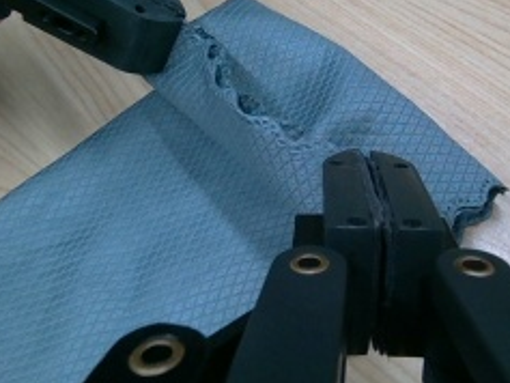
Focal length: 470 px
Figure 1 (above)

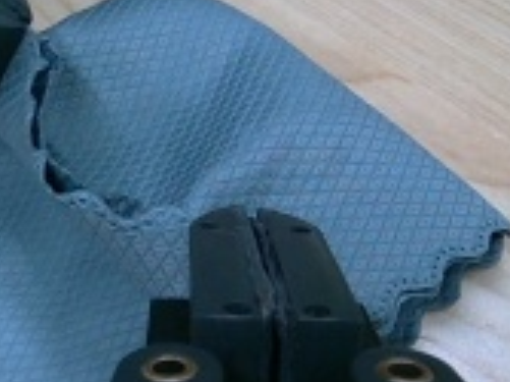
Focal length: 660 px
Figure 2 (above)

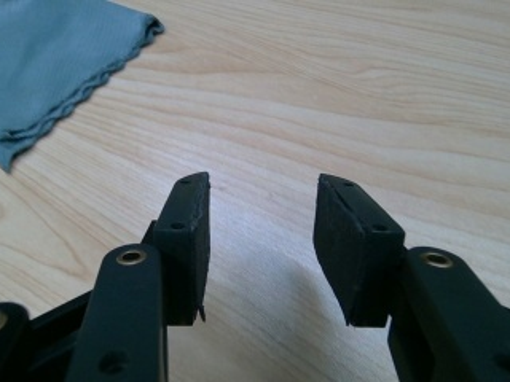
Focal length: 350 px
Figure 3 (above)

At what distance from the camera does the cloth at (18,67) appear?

19cm

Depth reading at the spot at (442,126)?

16cm

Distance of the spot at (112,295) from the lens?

6cm

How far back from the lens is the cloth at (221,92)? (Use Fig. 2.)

16cm

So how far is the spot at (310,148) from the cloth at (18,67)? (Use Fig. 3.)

17cm

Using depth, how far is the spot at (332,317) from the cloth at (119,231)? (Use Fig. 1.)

11cm

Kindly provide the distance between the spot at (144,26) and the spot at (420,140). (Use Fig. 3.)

17cm

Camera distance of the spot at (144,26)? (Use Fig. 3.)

20cm

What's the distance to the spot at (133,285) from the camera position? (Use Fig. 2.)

13cm

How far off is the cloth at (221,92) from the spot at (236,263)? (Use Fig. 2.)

8cm

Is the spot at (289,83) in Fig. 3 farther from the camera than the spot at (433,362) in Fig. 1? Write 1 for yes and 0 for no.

1

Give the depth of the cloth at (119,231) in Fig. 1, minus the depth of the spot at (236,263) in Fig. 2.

7cm

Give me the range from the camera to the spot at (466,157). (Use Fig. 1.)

12cm

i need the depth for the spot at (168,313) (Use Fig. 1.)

13cm

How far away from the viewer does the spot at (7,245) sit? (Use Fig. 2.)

15cm

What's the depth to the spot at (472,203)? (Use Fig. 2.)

14cm

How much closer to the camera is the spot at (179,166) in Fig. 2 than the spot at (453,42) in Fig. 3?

5cm

